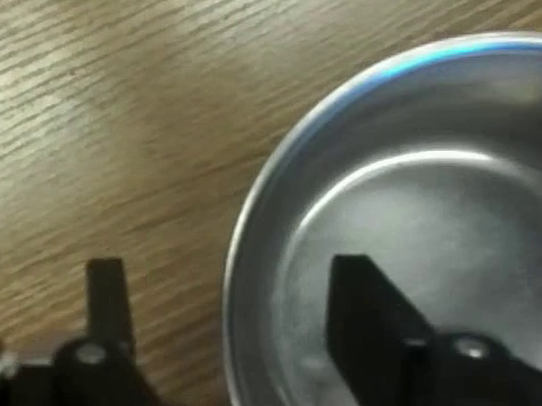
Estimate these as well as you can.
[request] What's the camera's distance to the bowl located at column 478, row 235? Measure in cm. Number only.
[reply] 23.2
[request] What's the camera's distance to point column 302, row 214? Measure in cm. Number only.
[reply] 22.5
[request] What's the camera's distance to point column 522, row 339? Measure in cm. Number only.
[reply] 23.2
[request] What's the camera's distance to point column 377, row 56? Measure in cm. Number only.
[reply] 24.2
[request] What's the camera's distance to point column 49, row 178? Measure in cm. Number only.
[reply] 22.9
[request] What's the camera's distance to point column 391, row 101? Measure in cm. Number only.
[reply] 21.2
